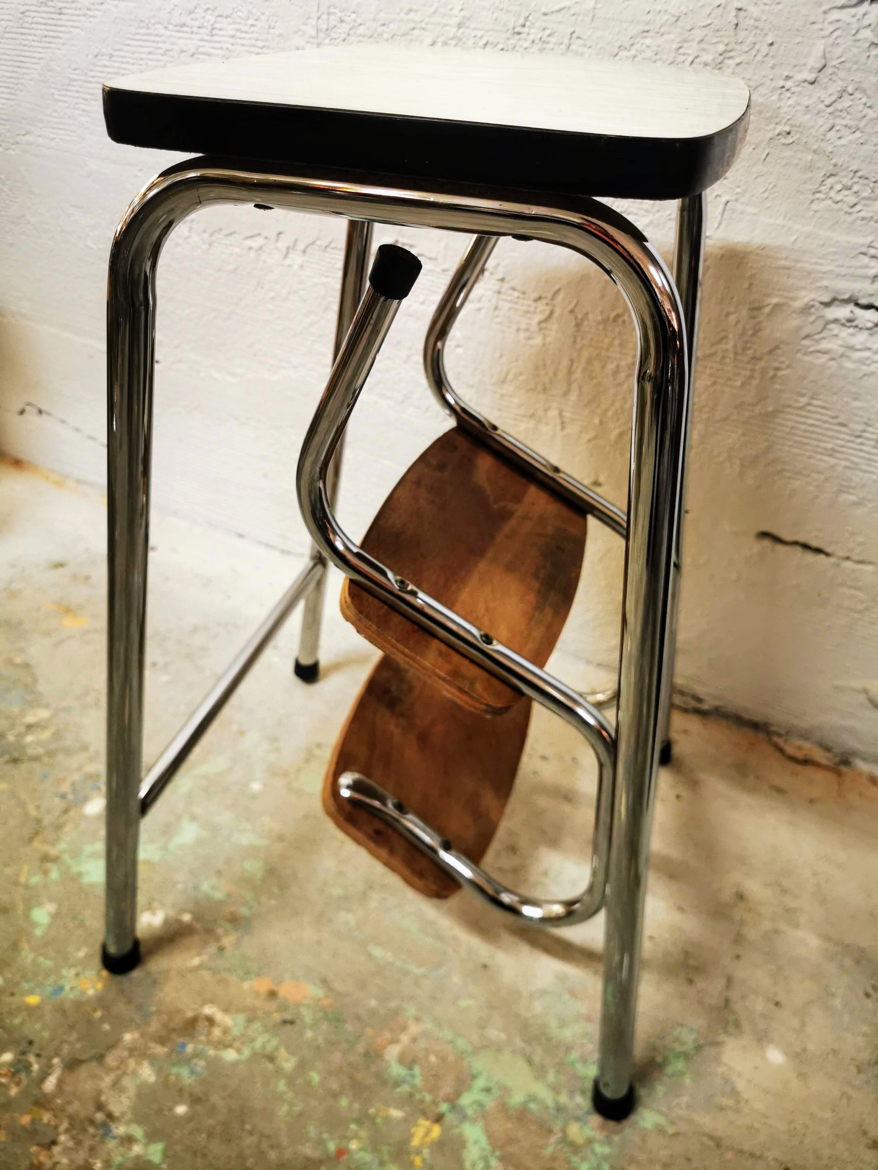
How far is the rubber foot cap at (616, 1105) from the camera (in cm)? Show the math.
Edges: (591, 1100), (635, 1100)
Physical size ~ 3.2 cm
Apparent size = 635 - 591 = 44 px
Focal length ~ 910 px
Depth = focal length * physical size / apparent size = 910 * 3.2 / 44 = 66.2 cm
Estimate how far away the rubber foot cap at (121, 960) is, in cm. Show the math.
Edges: (101, 956), (141, 956)
Physical size ~ 3.3 cm
Apparent size = 141 - 101 = 40 px
Depth = focal length * physical size / apparent size = 910 * 3.3 / 40 = 75.1 cm
